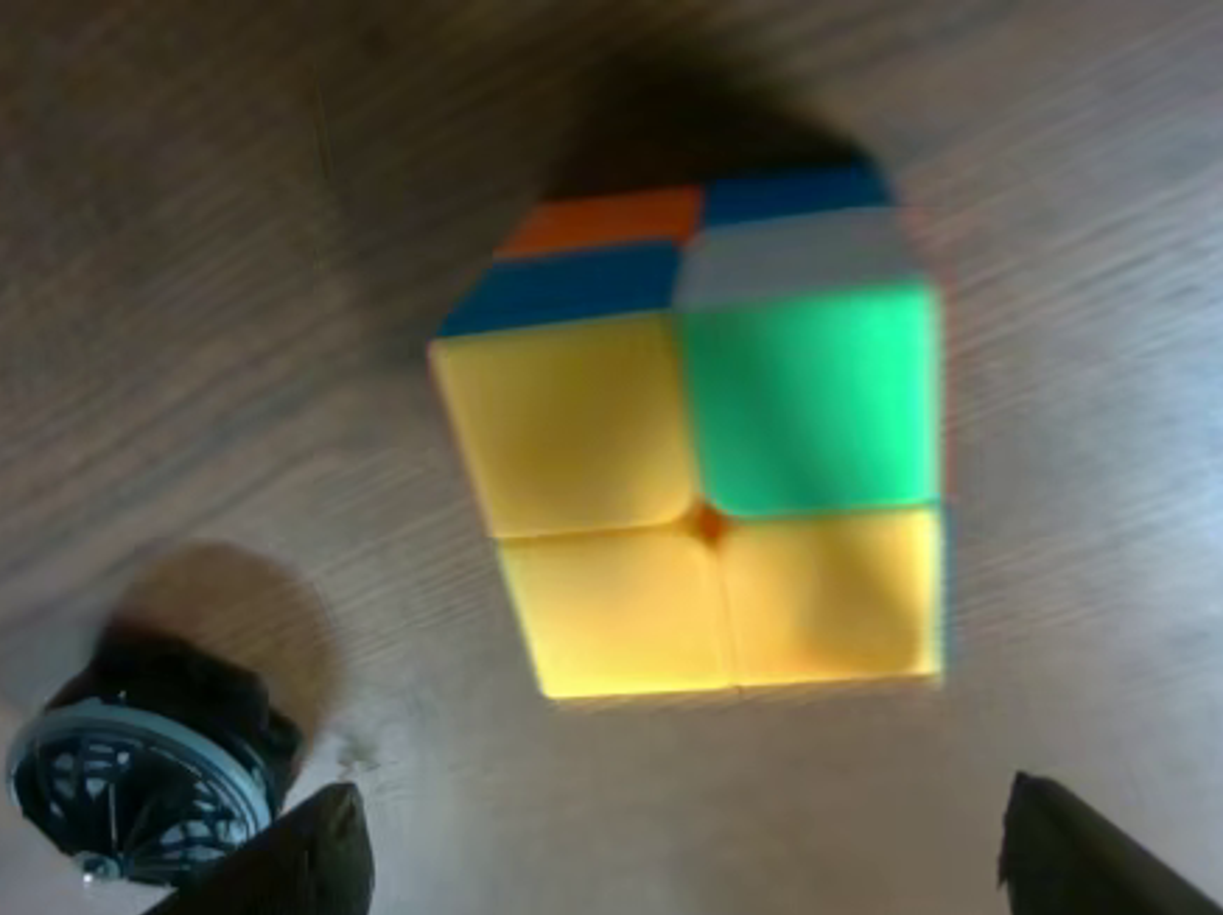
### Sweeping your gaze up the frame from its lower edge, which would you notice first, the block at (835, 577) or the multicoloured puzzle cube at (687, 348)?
the block

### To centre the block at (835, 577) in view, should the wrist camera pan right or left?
right

